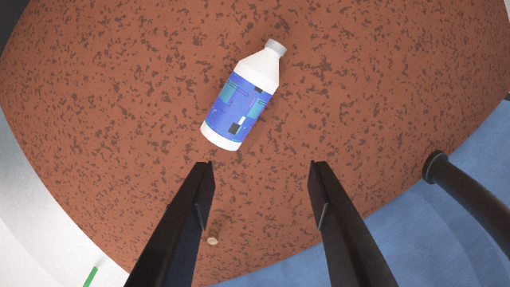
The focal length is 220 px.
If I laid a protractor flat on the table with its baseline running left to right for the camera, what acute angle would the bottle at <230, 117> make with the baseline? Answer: 58°
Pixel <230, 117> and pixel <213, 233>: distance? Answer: 10.3 inches
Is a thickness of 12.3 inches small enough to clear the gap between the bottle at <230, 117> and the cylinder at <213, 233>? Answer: No
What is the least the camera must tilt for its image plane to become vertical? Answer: 69°
